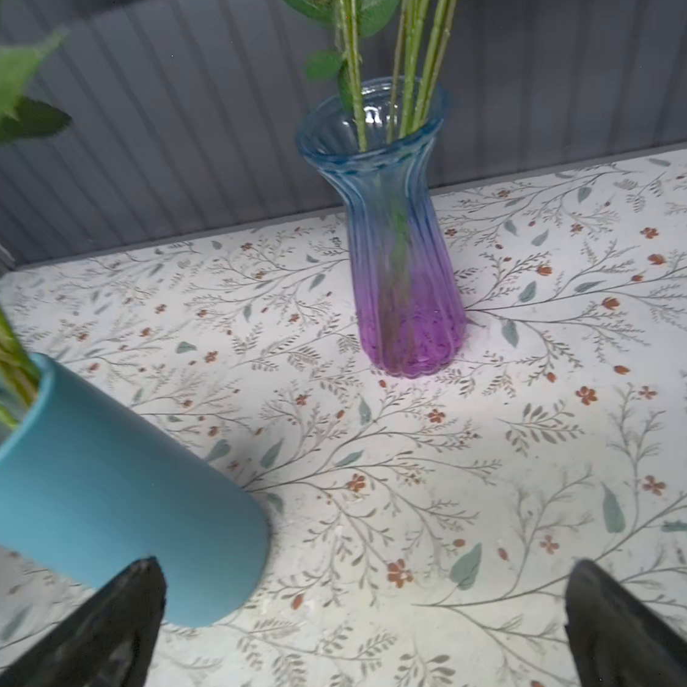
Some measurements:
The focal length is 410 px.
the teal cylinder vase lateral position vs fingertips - 5.1 in left.
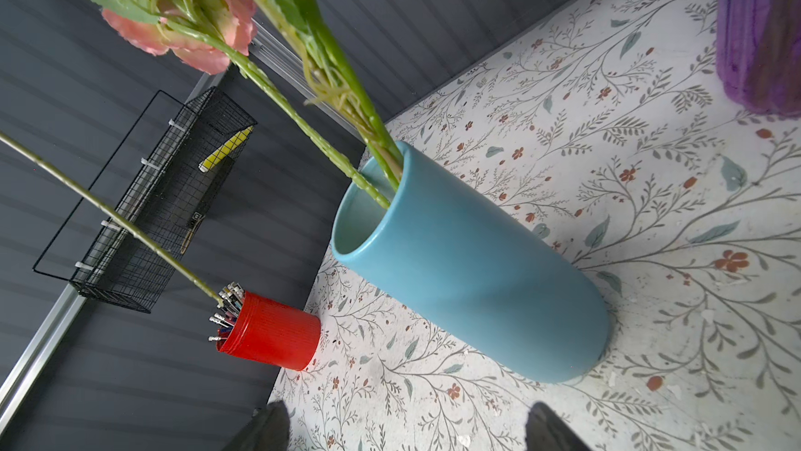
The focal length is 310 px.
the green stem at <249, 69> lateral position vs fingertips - 3.4 in left.
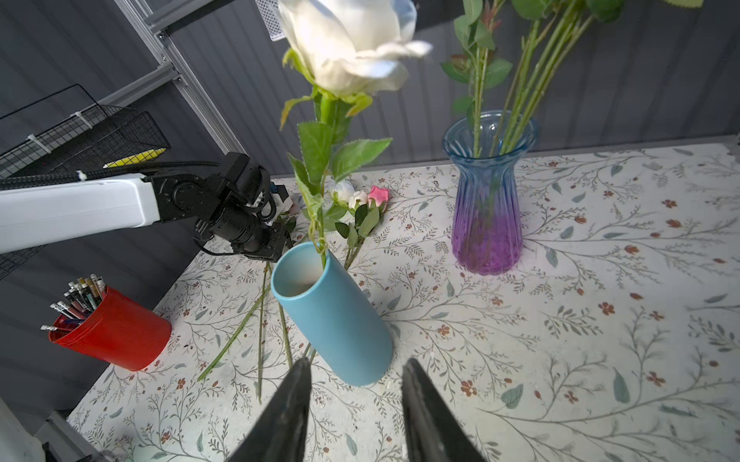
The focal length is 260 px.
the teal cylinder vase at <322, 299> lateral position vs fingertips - 1.2 in left.
